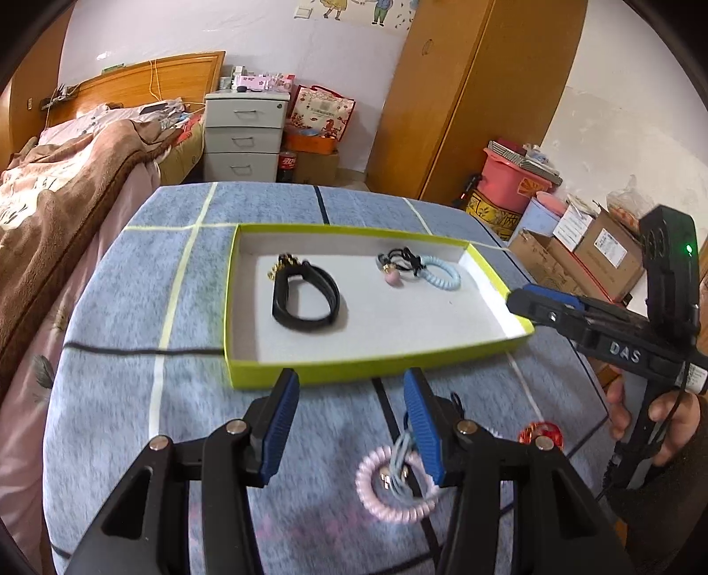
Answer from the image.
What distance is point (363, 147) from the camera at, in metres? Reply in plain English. Point (363, 147) lies at roughly 1.635 metres from the camera.
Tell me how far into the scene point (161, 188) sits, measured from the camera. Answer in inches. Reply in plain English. Measured from the camera, point (161, 188) is 12.1 inches away.
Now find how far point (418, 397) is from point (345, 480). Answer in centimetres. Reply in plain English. Point (345, 480) and point (418, 397) are 8.8 centimetres apart.
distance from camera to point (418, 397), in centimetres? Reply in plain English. Looking through the camera, point (418, 397) is about 9.5 centimetres away.
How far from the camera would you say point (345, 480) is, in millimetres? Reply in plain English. Relative to the camera, point (345, 480) sits at a depth of 139 millimetres.
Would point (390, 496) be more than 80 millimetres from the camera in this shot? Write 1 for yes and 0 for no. 1
